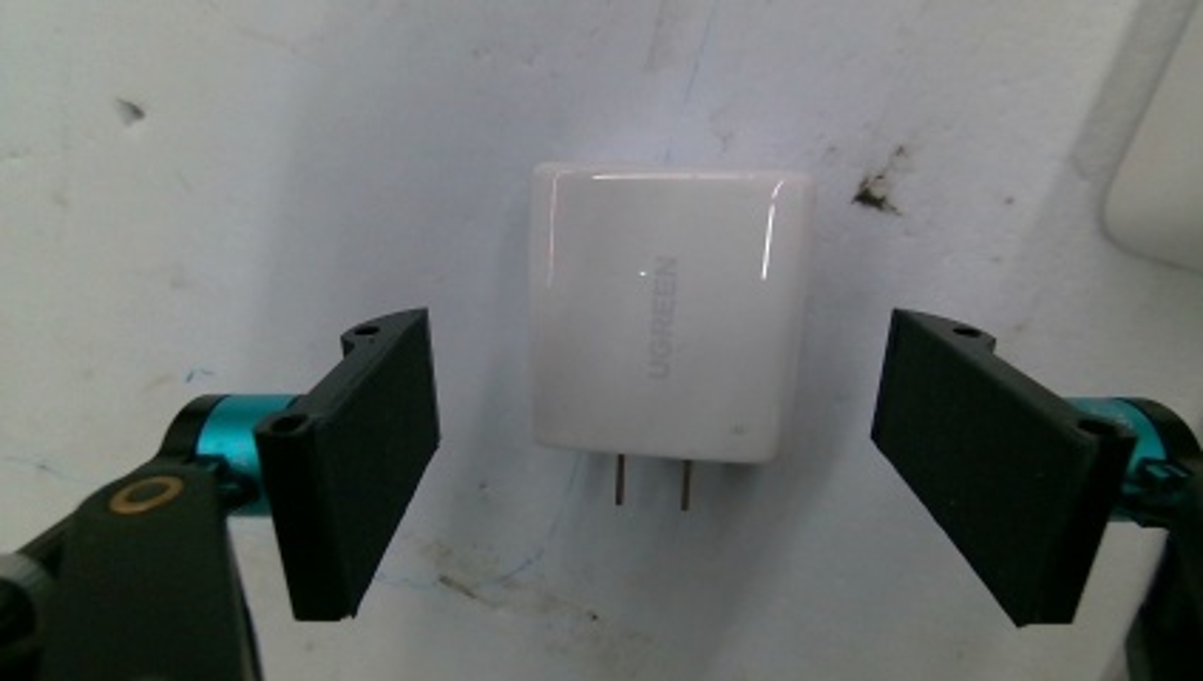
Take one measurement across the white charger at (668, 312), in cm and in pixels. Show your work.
True size ≈ 4.9 cm
Opposite edges: (663, 454), (674, 171)
Apparent size = sqrt((674 - 663)^2 + (454 - 171)^2) = 283 px
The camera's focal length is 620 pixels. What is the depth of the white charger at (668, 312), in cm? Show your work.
Distance from the camera = focal length * true size / apparent size = 620 * 4.9 / 283 = 10.7 cm
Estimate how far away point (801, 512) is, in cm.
13.3
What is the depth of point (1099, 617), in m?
0.131
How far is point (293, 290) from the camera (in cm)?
13.4
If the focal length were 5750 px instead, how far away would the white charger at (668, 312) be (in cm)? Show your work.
Distance from the camera = focal length * true size / apparent size = 5750 * 4.9 / 283 = 99.6 cm
